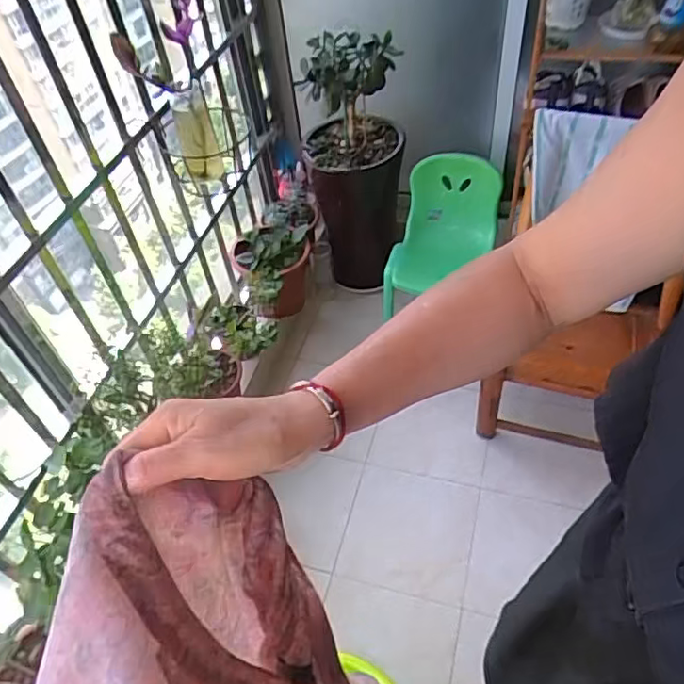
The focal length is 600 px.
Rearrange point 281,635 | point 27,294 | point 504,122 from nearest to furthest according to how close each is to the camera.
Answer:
point 281,635
point 27,294
point 504,122

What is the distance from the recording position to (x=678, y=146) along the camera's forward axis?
0.28 metres

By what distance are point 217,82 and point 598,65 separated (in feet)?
2.92

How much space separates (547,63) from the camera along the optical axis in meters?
1.38

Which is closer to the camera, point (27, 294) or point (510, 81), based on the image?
point (27, 294)

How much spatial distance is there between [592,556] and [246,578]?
321mm

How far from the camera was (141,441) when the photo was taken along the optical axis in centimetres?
34.3

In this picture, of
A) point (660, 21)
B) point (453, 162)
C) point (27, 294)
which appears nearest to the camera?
point (27, 294)

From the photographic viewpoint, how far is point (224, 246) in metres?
1.64

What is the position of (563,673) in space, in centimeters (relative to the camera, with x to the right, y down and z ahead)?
(23.1, 34.5, 62.2)

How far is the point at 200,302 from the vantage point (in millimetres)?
1479

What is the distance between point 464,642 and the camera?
1.24m

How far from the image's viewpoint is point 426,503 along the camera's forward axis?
146.0 centimetres

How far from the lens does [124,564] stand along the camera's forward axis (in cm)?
33.3

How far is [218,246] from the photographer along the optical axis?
5.251 ft

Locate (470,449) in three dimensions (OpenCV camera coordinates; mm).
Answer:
(331, 277, 1534)

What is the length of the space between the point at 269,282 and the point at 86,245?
1.617 ft

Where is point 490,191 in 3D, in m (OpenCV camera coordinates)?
(0.424, -0.429, 1.703)

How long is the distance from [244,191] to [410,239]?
488 mm

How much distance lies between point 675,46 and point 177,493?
1384 mm

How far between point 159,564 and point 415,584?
3.620ft

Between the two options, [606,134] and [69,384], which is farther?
[606,134]

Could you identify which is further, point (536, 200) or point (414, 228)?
point (414, 228)
